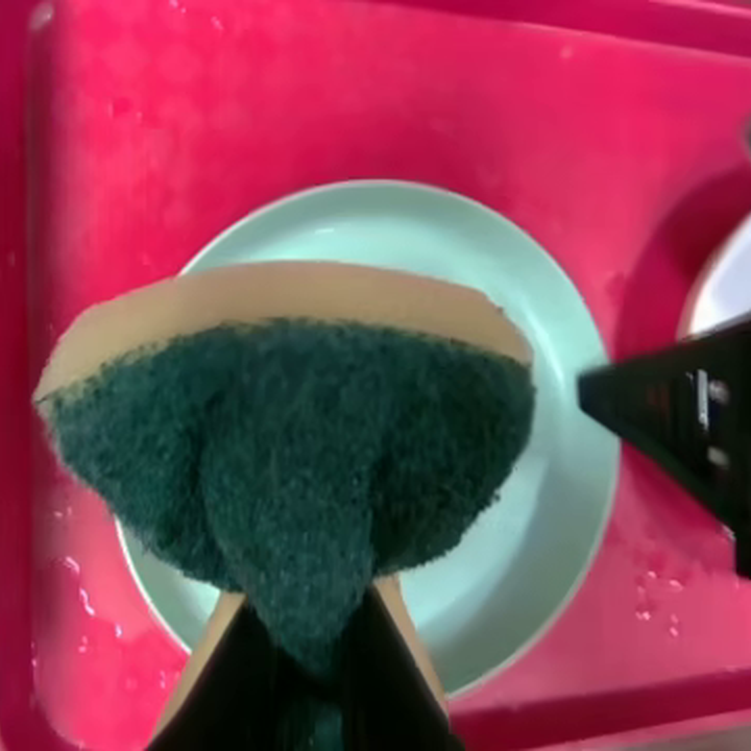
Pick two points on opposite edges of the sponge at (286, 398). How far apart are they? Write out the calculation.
Actual size ≈ 4.9 cm
Endpoints: (154, 287), (457, 542)
Size in the image = √((457 − 154)² + (542 − 287)²) = 396 px
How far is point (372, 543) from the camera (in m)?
0.08
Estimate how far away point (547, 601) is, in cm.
25.0
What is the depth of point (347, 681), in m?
0.07
